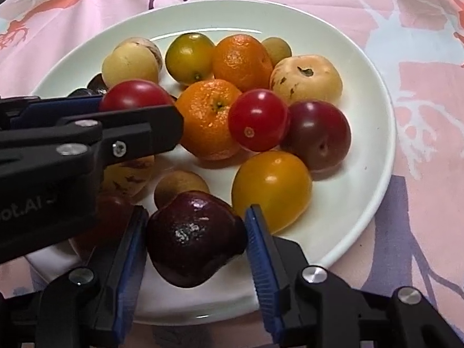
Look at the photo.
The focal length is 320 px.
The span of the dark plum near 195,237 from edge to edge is 3.5 centimetres.
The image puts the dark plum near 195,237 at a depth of 10.3 centimetres.
